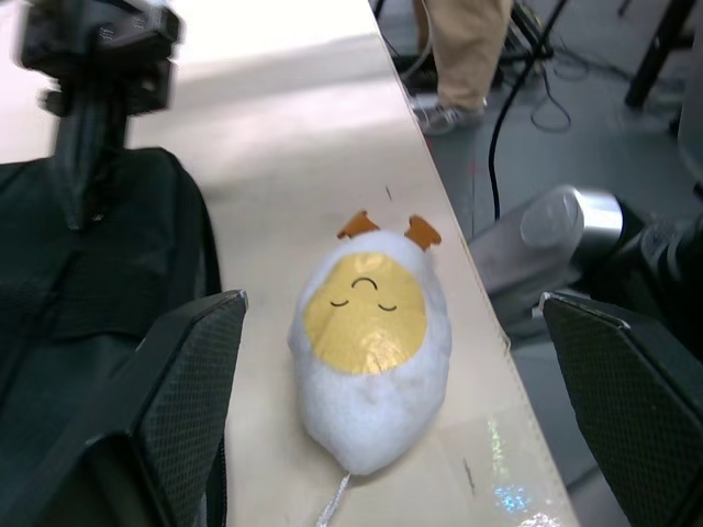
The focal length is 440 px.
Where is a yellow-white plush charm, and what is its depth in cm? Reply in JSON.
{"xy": [369, 339], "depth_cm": 16.8}
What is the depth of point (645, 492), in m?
0.069
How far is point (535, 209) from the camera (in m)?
0.398
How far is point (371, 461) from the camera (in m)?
0.164
